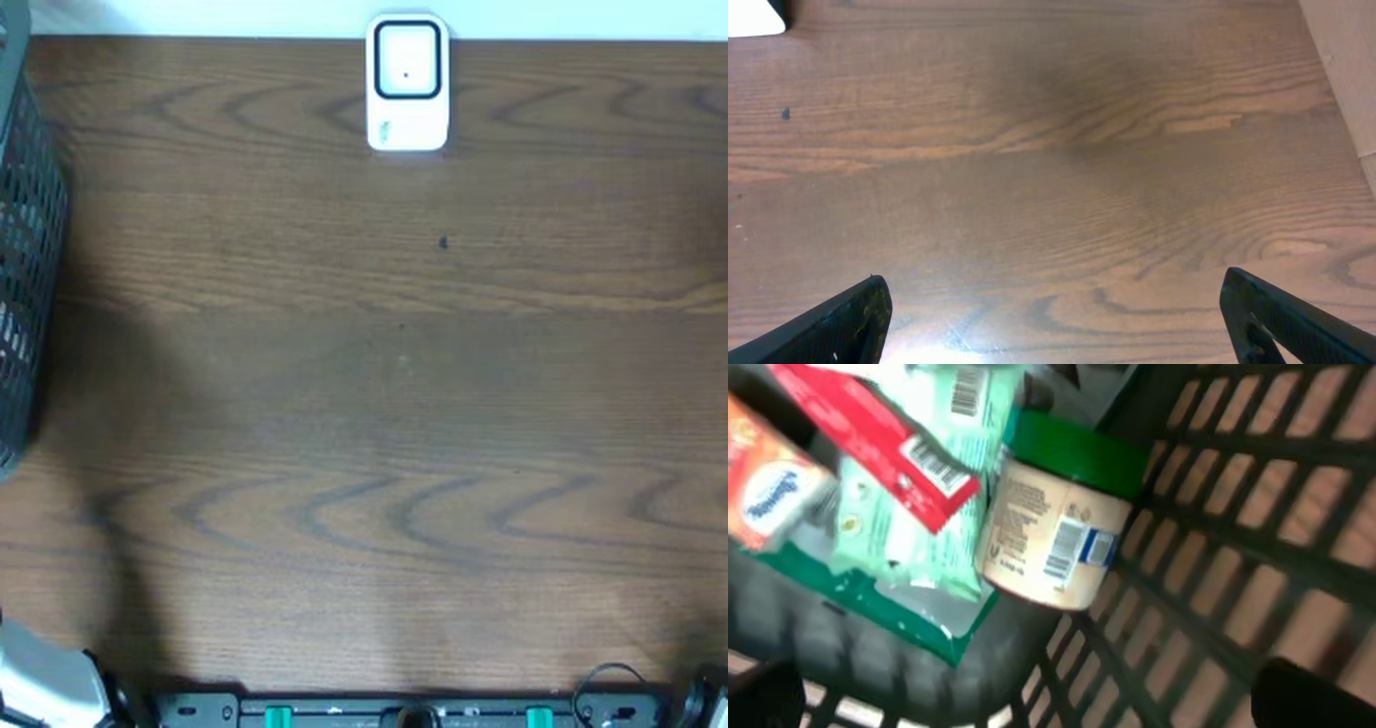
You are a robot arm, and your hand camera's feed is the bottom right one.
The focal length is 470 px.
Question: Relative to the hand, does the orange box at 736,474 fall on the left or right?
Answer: left

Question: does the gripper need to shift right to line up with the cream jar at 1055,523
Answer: Yes

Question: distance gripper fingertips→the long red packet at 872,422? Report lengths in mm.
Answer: 168

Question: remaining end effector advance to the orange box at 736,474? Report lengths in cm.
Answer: 13.1

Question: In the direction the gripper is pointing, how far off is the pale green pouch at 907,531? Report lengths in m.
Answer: 0.139

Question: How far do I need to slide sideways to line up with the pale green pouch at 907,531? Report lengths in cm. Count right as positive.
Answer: -5.9

